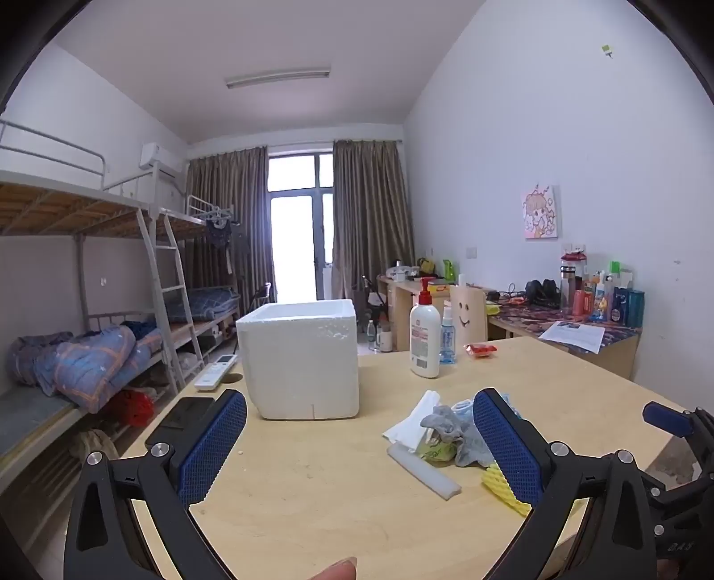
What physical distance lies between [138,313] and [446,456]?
7.315 feet

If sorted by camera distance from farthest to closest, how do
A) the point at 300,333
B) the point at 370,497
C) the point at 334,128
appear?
the point at 334,128, the point at 300,333, the point at 370,497

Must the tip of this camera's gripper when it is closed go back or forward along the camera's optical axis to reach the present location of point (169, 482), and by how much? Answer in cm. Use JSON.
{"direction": "back", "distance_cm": 8.3}

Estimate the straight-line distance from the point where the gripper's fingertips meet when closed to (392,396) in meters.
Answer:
0.37

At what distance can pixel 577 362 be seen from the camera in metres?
0.51

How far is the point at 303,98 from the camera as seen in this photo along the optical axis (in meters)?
2.69

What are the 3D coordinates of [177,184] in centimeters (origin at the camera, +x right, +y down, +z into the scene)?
(-264.5, -183.4, 305.3)

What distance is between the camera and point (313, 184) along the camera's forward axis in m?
3.73

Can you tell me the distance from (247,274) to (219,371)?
3.37 meters

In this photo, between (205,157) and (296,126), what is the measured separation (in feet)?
4.86

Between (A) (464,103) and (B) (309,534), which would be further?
(A) (464,103)

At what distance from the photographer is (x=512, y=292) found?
1494mm

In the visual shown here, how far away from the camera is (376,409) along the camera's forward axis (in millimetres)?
431

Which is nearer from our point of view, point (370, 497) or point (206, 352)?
point (370, 497)

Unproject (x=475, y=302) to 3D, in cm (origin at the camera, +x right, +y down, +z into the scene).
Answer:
(49.6, -3.6, 110.2)

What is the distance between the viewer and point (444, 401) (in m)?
0.44

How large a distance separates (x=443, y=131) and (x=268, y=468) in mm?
3057

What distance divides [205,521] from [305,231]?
155.79 inches

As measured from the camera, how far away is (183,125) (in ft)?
8.54

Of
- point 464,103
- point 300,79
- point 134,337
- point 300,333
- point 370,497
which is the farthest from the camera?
point 300,79

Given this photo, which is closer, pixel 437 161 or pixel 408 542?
pixel 408 542

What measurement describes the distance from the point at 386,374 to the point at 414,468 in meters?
0.30

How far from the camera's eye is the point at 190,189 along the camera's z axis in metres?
3.30

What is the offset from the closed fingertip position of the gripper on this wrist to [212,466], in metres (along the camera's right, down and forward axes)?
(-0.048, 0.016, -0.060)

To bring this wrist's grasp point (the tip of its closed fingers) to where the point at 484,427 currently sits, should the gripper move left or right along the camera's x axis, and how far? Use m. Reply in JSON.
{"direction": "right", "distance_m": 0.049}

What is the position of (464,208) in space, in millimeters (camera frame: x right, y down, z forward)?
(946, -925, 2231)

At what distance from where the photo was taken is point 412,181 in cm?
352.4
